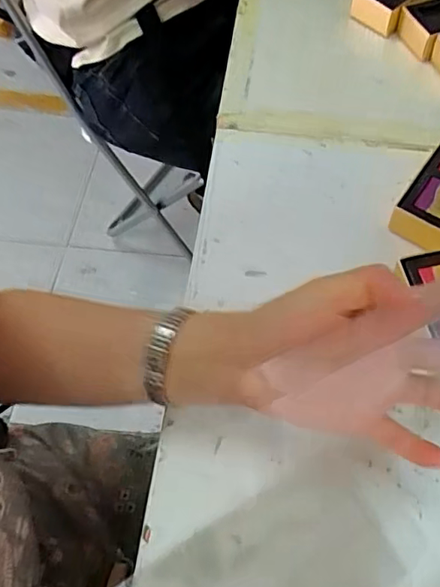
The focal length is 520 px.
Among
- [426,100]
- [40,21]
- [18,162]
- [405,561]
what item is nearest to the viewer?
[405,561]

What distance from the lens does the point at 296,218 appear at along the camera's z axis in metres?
0.46

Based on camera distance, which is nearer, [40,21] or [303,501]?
[303,501]

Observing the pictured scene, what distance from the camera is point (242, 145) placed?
500mm

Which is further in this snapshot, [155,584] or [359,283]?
[155,584]

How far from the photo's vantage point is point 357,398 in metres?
0.27

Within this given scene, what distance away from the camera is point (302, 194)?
47.0cm

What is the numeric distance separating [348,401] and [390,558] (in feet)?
0.40

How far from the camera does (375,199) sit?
45.5cm

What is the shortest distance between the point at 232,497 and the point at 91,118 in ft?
2.54

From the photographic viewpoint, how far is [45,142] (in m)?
1.76

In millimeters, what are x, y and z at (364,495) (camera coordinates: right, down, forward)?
(97, 135, 328)

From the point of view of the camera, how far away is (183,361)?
0.29 meters

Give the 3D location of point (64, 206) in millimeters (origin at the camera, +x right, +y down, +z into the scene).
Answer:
(-478, -270, 1741)

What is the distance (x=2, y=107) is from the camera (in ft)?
5.94

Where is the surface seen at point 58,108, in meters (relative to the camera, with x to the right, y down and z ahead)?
(-0.485, -0.568, 1.725)

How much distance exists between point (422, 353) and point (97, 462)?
1.269ft

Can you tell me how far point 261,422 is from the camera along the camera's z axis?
1.162 ft

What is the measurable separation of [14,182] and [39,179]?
9.0cm

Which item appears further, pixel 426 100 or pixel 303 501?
pixel 426 100

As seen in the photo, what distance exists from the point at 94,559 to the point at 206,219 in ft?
0.96

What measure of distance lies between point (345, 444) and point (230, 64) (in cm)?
41.5

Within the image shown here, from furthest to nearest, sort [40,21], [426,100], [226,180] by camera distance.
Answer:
[40,21] → [426,100] → [226,180]
